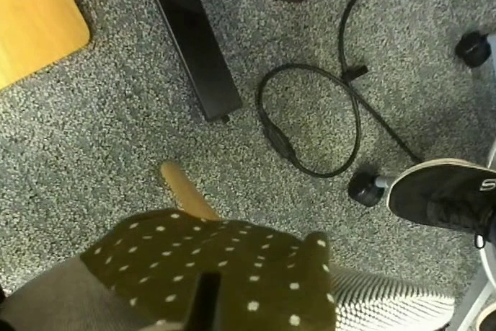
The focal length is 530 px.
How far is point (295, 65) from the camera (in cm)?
104.4
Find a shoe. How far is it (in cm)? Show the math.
Pixel: (448, 195)
Edges: (476, 235), (485, 167)
Size in pixels = √((485 - 476)² + (235 - 167)²) = 69 px
True size ≈ 11.9 cm
Depth = focal length · true size / size in pixels = 530 · 11.9 / 69 = 91.4 cm
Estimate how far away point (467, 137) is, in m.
1.227
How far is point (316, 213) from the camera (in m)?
1.106
